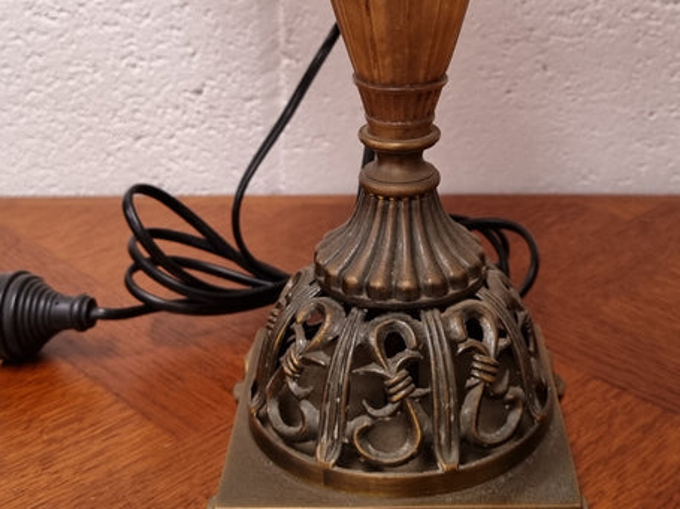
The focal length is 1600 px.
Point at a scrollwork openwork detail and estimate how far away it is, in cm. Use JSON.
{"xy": [398, 387], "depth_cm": 65.8}
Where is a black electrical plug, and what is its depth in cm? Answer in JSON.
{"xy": [26, 315], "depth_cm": 78.8}
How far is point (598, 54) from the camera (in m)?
0.998
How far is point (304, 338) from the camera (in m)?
0.679
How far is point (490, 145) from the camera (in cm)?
101.7
